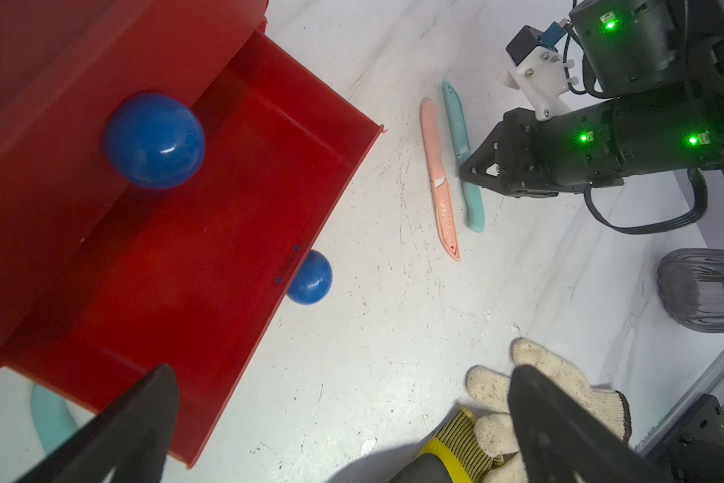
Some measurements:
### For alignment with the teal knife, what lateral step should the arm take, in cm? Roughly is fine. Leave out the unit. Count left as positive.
-13

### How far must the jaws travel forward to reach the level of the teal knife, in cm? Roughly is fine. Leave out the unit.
35

